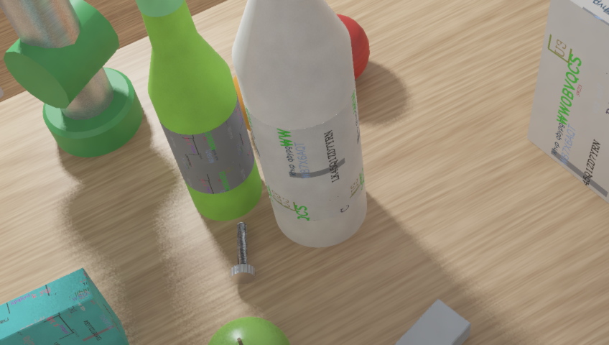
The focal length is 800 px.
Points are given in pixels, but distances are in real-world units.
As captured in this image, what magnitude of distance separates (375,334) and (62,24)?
33.6 centimetres

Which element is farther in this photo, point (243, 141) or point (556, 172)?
point (556, 172)

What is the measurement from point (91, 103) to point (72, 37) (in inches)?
2.77

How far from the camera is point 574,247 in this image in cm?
60.9

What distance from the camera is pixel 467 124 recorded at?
689 mm

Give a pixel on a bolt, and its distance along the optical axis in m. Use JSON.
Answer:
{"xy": [242, 268], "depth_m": 0.611}

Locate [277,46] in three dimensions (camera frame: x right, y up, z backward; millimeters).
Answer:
(-16, 74, -471)

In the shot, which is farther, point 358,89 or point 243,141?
point 358,89

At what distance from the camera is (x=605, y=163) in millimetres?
602

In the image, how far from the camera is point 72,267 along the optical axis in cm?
65.2

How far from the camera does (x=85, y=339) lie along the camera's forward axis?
56.4 centimetres

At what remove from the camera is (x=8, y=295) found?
644 millimetres

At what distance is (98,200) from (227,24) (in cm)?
22.5

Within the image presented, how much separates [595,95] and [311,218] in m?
0.222

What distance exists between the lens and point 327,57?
0.483 metres

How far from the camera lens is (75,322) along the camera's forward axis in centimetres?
54.4

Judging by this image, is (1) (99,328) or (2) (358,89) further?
(2) (358,89)

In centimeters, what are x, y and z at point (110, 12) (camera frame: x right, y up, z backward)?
(-43.1, 35.6, -178.6)
